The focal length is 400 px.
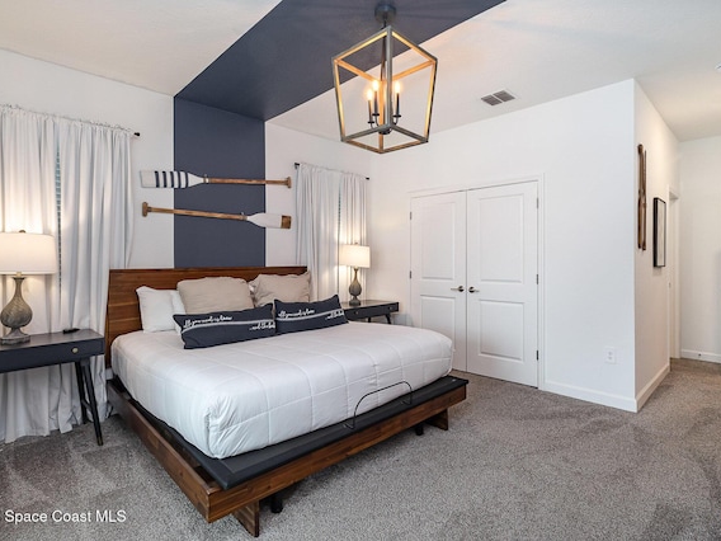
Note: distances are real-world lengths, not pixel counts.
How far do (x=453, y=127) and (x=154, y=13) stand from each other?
9.75ft

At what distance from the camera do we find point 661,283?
12.9 feet

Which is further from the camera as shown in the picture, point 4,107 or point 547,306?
point 547,306

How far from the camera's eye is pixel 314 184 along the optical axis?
4490 mm

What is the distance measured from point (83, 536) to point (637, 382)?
3743mm

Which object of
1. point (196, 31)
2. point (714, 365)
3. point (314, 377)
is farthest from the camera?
point (714, 365)

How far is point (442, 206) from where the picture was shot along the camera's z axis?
175 inches

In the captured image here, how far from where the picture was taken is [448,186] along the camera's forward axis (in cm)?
437

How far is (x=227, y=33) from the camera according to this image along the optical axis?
251cm

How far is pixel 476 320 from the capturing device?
4.18m

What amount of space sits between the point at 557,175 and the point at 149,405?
11.8ft

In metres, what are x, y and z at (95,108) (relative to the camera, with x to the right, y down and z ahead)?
(-2.04, -1.25, 3.07)

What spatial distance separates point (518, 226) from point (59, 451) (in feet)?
13.1

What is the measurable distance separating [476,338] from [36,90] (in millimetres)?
4256

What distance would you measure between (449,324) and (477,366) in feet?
1.73

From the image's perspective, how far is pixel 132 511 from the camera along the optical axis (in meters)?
1.89

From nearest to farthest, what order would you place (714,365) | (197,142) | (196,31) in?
(196,31), (197,142), (714,365)

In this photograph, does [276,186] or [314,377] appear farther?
[276,186]

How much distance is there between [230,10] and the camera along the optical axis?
7.46 feet

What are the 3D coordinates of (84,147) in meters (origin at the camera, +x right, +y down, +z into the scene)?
(-2.06, -0.91, 2.96)

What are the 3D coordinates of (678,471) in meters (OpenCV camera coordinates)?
(1.79, 1.13, 2.25)

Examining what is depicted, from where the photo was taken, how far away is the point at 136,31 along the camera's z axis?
2503 mm

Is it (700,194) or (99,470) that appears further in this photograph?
(700,194)
